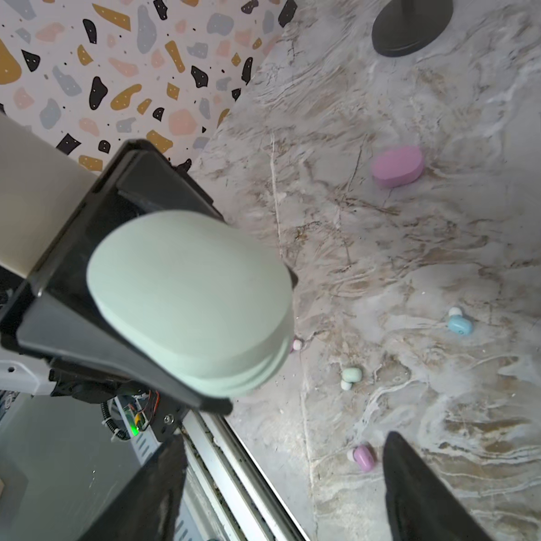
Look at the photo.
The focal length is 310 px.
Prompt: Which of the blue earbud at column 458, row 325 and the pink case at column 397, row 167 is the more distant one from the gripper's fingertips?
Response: pink case

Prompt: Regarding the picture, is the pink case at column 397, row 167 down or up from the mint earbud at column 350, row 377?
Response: up

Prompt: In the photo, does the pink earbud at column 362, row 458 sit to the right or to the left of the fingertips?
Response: right

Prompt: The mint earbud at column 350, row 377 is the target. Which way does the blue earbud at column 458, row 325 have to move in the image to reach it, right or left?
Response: left

